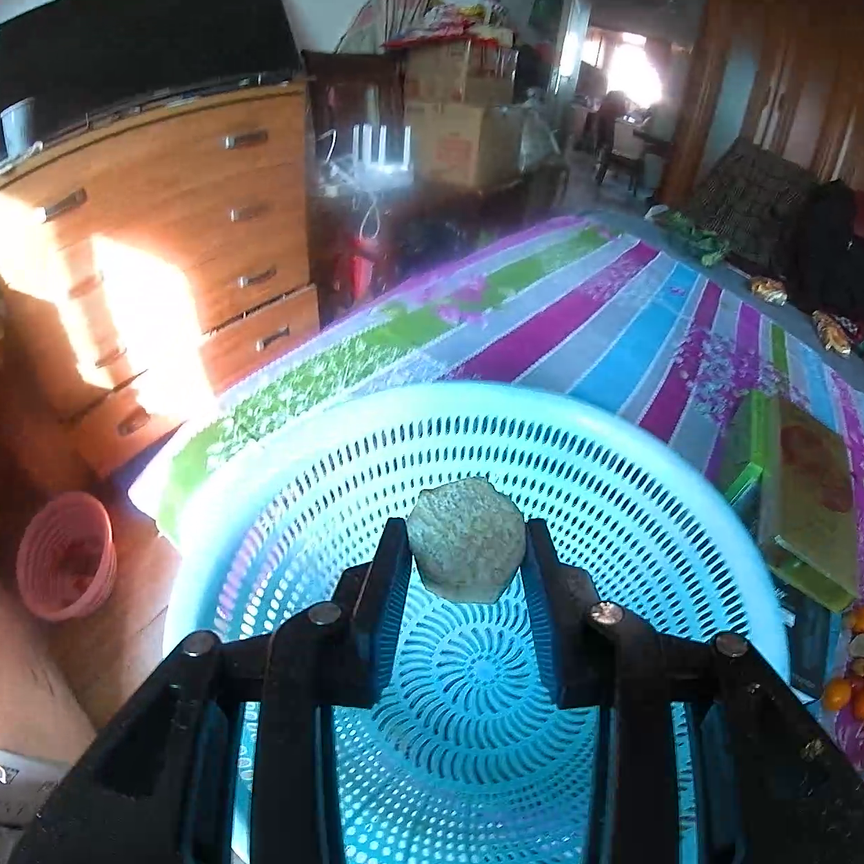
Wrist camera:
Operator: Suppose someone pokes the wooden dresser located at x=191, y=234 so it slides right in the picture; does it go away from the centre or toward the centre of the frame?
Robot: toward the centre
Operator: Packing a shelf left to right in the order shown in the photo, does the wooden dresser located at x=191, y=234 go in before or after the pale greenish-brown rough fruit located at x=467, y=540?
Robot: before
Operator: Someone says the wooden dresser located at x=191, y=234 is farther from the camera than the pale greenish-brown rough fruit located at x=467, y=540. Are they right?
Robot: yes
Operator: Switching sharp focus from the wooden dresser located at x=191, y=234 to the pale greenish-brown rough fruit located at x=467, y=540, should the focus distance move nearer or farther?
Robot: nearer
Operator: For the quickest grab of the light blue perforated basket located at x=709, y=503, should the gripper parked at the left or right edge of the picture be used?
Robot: right
